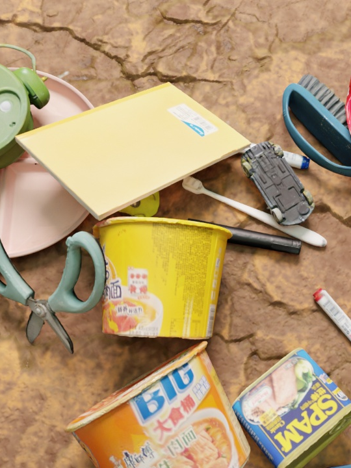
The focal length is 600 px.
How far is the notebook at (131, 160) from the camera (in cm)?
63.9
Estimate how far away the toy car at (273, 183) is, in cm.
67.5
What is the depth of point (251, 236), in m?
0.66
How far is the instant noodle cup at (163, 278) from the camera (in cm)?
59.9
